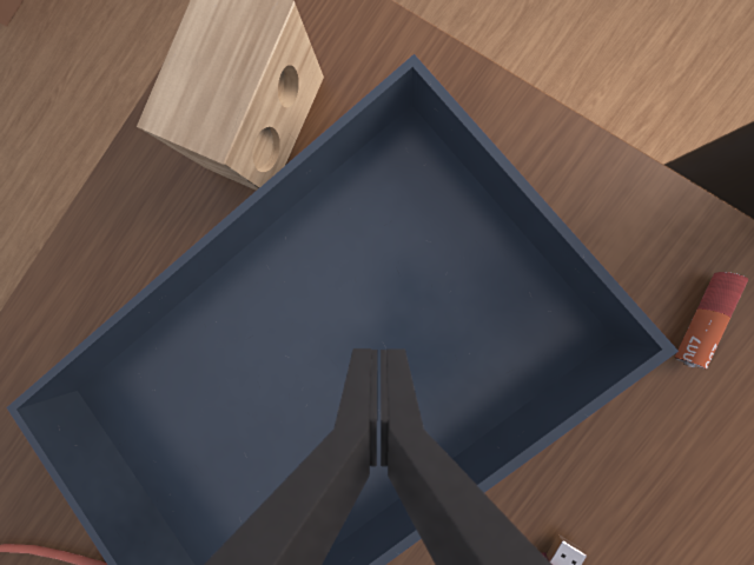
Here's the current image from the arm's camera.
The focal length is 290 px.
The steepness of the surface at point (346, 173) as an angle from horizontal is 0°.
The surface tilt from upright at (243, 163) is 0°.
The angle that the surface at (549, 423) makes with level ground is 89°.
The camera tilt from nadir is 6°.
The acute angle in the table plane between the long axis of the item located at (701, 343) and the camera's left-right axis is 66°.
